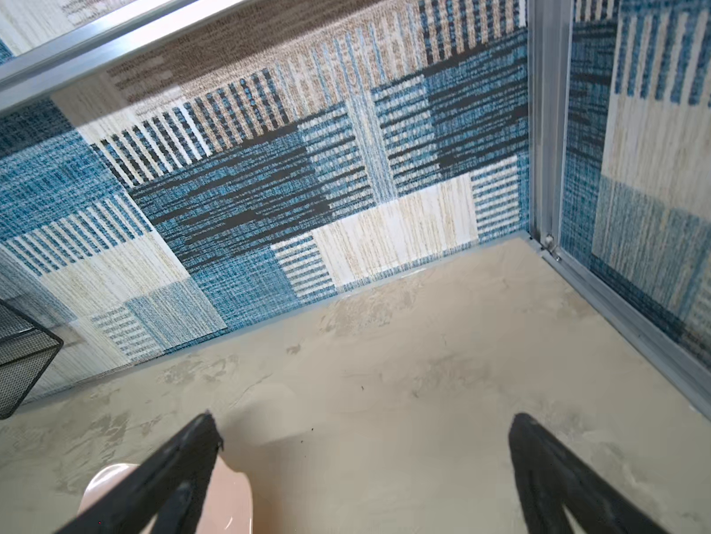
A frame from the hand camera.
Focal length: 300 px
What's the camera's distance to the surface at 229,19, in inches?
13.1 in, roughly.
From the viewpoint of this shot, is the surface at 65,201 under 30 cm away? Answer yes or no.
no
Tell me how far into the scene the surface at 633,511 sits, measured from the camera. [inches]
2.4 in or so.
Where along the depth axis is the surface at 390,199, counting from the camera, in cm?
That's 45.7 cm.
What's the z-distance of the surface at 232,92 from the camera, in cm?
Approximately 37.3 cm.
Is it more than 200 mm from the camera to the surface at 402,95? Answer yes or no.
yes
